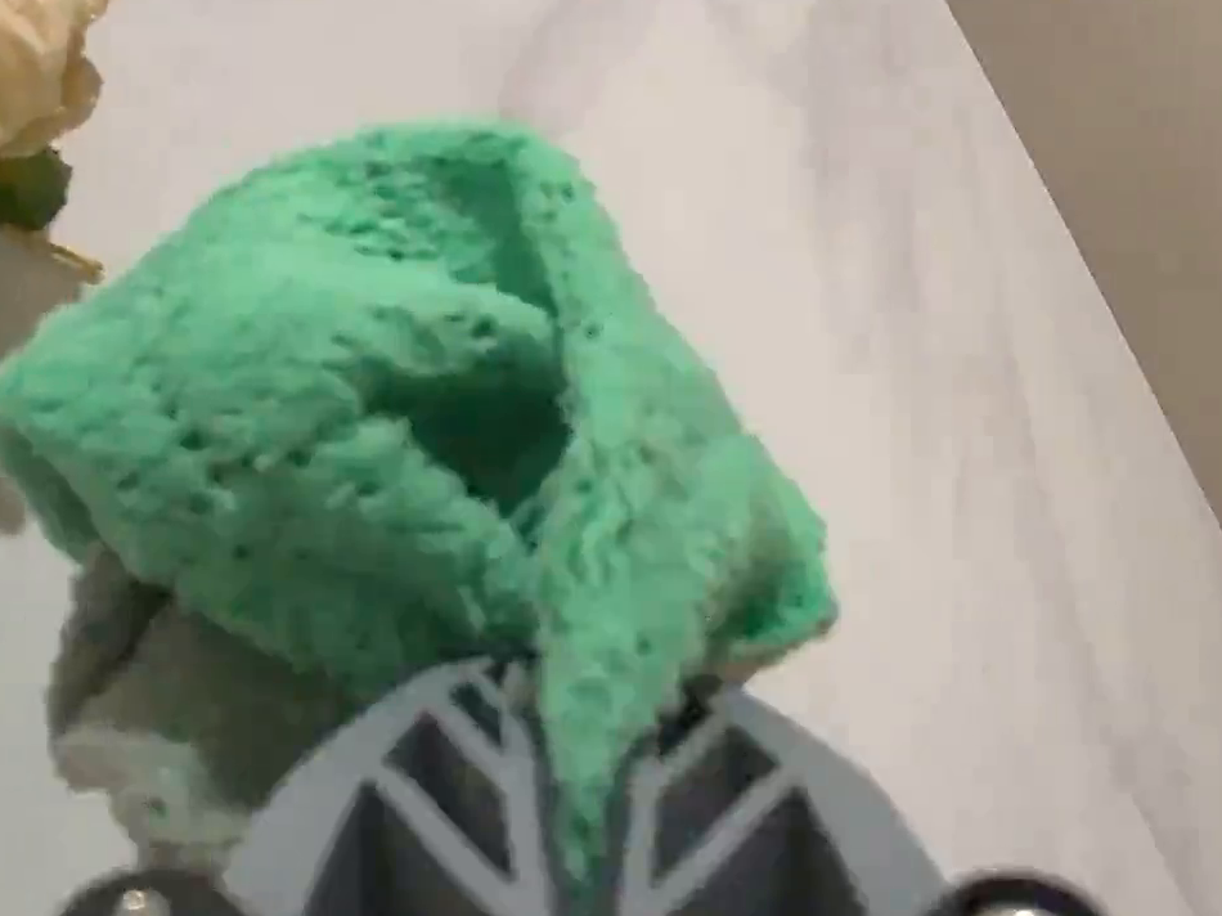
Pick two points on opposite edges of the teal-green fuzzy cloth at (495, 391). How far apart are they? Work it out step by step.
True size ≈ 4.8 cm
Endpoints: (279, 663), (619, 237)
Size in pixels = sqrt((619 - 279)^2 + (663 - 237)^2) = 545 px
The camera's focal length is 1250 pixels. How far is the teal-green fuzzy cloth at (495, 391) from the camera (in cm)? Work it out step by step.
Distance from the camera = focal length * true size / size in pixels = 1250 * 4.8 / 545 = 11.0 cm
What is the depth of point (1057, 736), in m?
0.44
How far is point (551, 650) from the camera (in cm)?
9.3
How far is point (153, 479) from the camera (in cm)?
10.6
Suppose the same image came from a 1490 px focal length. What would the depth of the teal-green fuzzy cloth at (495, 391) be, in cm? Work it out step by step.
Distance from the camera = focal length * true size / size in pixels = 1490 * 4.8 / 545 = 13.1 cm
